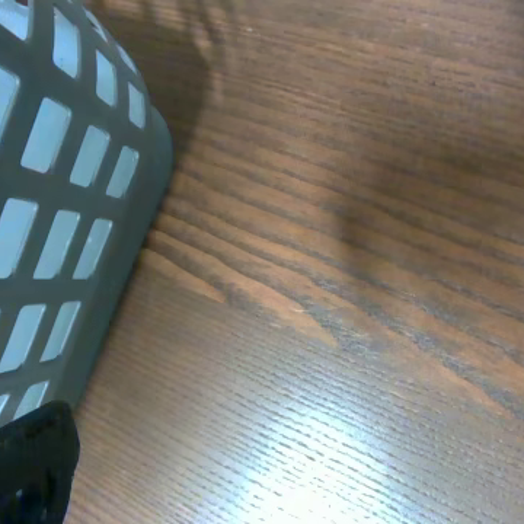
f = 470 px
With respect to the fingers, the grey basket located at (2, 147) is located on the left.
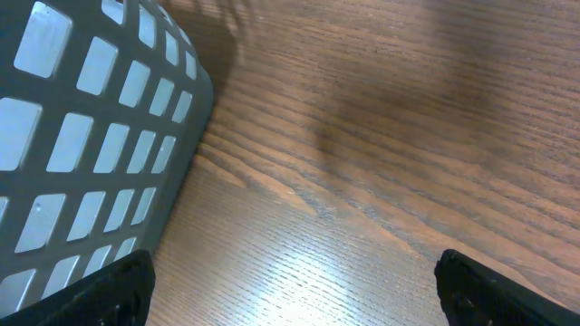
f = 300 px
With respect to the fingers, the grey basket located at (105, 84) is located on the left.
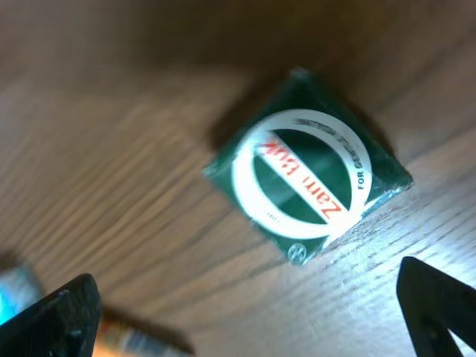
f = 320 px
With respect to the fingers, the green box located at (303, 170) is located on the right.
